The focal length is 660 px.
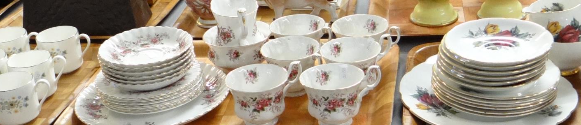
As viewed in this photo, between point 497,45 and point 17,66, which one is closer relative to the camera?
point 497,45

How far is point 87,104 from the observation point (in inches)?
47.0

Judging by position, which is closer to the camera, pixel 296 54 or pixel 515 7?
pixel 296 54

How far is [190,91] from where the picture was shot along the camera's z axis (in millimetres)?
1168

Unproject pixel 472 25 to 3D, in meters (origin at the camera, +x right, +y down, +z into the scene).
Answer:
(0.31, -0.06, 1.14)

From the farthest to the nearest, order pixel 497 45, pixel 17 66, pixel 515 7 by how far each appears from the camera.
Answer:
pixel 515 7 > pixel 17 66 > pixel 497 45

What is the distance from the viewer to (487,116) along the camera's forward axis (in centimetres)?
103

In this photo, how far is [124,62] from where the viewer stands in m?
1.17

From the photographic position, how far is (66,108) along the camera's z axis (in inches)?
46.9

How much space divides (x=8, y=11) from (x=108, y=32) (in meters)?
0.42

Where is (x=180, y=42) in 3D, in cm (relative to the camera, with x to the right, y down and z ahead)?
(-21, -4, 126)

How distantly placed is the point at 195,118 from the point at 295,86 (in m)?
0.19

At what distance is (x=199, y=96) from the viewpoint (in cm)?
120

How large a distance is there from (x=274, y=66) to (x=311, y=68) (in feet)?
0.23

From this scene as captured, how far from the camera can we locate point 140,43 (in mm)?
1283

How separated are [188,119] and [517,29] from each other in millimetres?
576

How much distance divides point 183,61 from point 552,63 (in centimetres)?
63

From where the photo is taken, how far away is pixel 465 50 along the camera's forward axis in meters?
1.08

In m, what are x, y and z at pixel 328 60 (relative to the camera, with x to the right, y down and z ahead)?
(0.07, 0.00, 1.19)

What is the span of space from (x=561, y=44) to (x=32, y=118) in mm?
931

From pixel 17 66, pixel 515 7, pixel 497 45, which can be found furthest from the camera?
pixel 515 7

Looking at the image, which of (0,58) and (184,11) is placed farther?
(184,11)

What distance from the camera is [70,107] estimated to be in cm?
120
